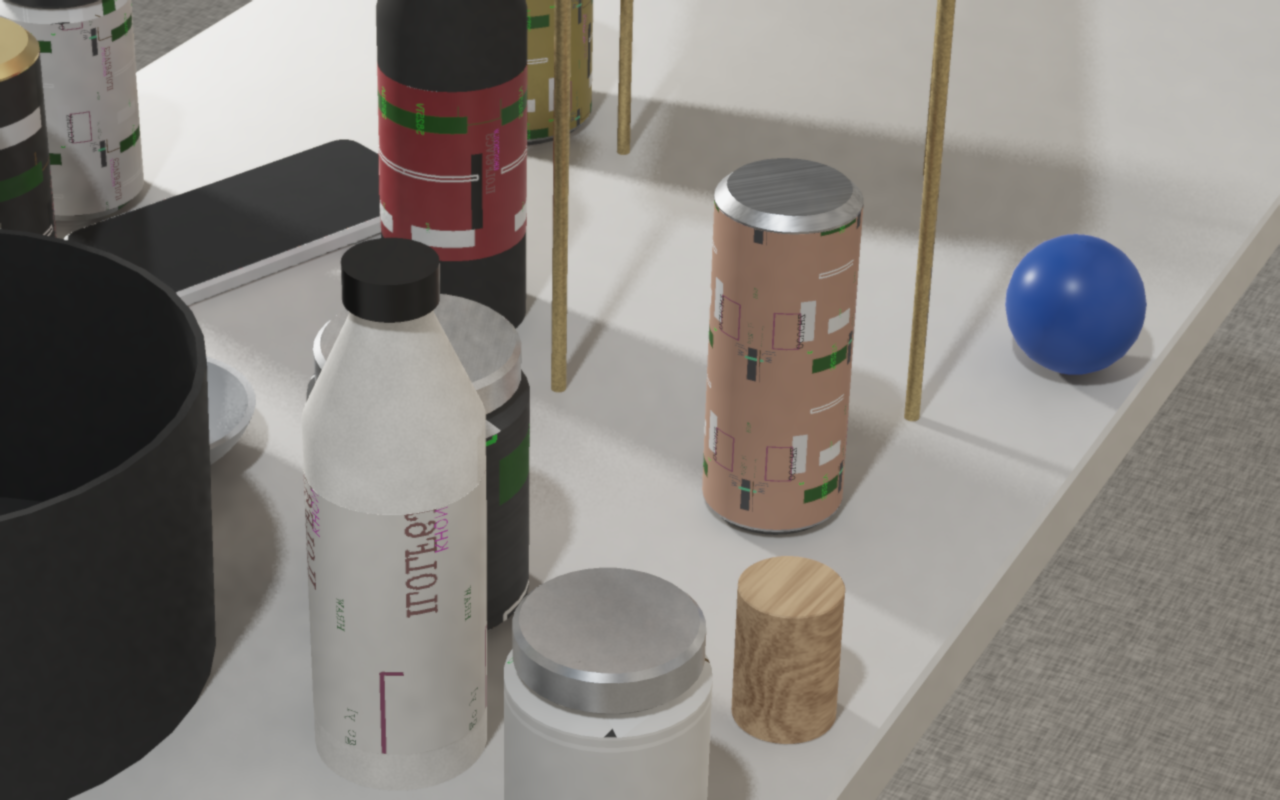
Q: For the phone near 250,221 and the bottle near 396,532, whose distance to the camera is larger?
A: phone
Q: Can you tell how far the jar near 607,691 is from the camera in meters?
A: 0.853
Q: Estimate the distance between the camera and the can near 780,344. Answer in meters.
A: 1.042
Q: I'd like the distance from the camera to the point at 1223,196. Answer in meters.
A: 1.333
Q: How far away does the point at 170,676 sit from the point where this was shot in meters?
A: 0.968
